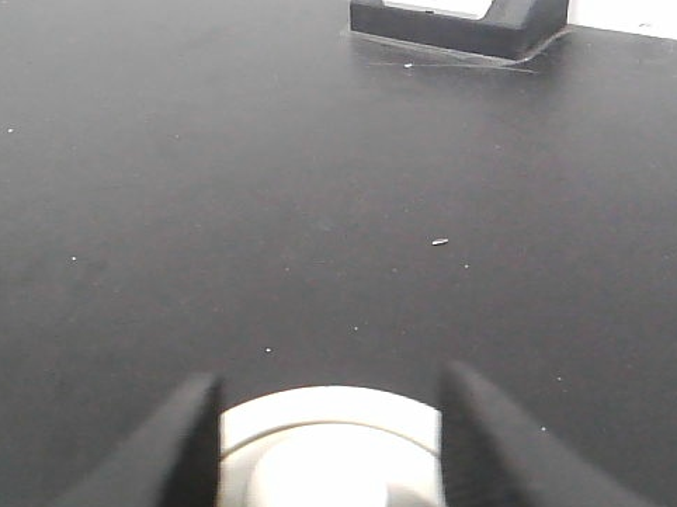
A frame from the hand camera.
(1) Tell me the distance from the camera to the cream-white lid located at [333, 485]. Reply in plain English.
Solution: I'd say 11.1 centimetres.
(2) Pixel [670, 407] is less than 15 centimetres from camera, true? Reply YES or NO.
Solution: NO.
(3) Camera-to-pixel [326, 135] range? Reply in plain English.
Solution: Around 42.7 centimetres.
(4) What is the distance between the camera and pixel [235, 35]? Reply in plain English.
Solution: The depth is 58.5 centimetres.
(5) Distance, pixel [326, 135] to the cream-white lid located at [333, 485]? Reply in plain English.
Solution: About 33.5 centimetres, straight-line.
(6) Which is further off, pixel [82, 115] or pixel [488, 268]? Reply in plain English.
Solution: The farther one is pixel [82, 115].
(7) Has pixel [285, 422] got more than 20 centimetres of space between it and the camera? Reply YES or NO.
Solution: NO.
